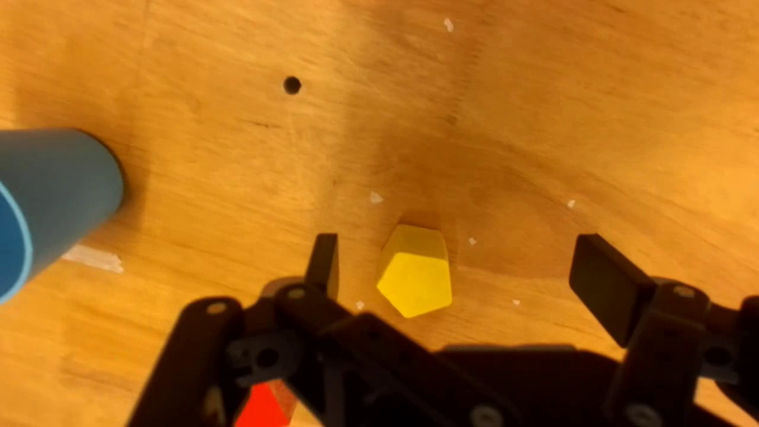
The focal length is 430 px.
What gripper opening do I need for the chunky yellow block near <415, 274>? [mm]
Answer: 33 millimeters
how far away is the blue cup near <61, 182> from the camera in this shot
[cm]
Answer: 20.2 centimeters
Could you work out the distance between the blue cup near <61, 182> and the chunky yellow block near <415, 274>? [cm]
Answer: 17.0 centimeters
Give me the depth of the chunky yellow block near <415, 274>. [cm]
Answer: 21.0 centimeters
